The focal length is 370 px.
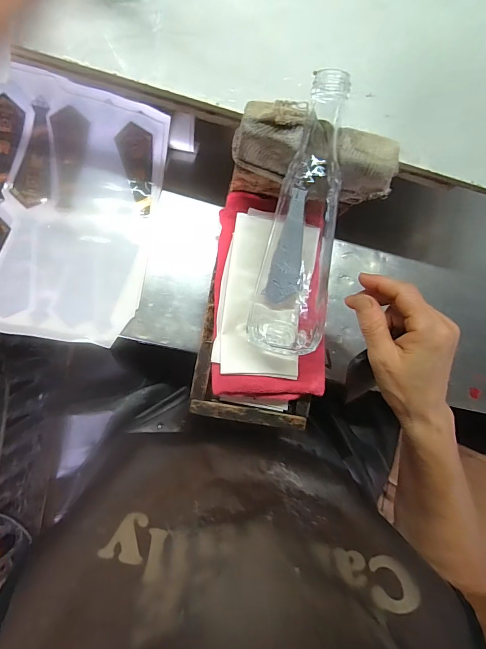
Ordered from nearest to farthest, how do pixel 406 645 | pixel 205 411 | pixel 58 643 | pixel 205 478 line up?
pixel 58 643, pixel 406 645, pixel 205 478, pixel 205 411

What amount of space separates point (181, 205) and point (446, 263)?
0.34m

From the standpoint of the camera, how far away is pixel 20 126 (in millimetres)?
376

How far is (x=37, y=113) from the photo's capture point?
14.71 inches

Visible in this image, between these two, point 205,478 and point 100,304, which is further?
point 100,304

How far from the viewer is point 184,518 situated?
249 millimetres

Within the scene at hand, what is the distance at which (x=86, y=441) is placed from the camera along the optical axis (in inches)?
18.84

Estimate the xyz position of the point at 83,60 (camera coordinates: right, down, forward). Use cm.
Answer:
(-12.2, -20.2, 28.1)

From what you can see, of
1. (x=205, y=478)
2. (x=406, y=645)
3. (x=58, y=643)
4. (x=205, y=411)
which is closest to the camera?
(x=58, y=643)

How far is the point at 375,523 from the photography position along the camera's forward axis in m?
0.29

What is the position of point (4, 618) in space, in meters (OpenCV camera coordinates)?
(-0.106, 0.130, 0.163)

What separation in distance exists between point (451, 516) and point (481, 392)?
0.615 ft

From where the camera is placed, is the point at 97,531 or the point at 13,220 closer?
the point at 97,531

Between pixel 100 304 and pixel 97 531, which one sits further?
pixel 100 304

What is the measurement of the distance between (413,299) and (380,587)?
20.4 cm

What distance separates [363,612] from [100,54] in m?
0.42

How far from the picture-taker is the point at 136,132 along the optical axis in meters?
0.38

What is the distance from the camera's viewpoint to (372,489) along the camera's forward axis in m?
0.51

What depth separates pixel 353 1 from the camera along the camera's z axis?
0.30 metres

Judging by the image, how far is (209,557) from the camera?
21.6cm

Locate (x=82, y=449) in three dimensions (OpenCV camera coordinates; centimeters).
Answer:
(-21.1, 16.5, 48.3)

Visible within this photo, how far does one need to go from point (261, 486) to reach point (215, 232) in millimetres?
262

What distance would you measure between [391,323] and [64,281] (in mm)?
325
